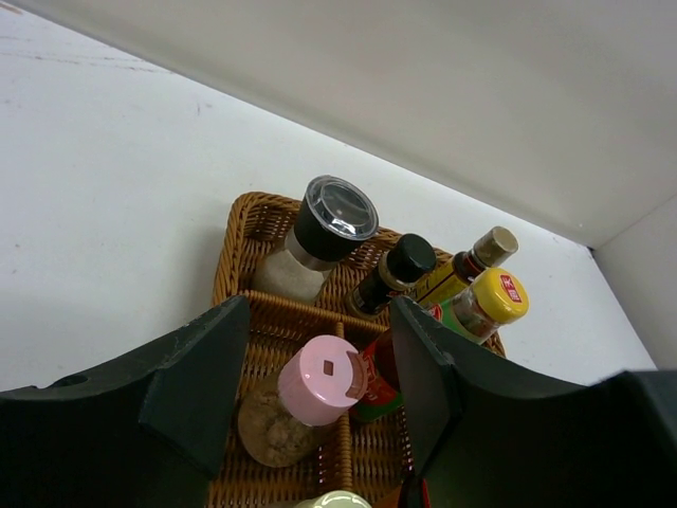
Which of the surface at (160, 20) and the pink-capped bottle seen at (323, 379) is at the front, depth-wise?
[1] the pink-capped bottle seen at (323, 379) [2] the surface at (160, 20)
[1]
What's the distance to the surface at (120, 230) from the camera position?
[1] 37.3cm [2] 177.1cm [3] 81.2cm [4] 386.0cm
[1]
the grey-lidded jar seen at (333, 217) further than 49cm from cam
[1] Yes [2] No
[2]
Going by depth from the camera, is the surface at (184, 155) the nearer one relative to the surface at (499, 187)?
[1] No [2] Yes
[2]
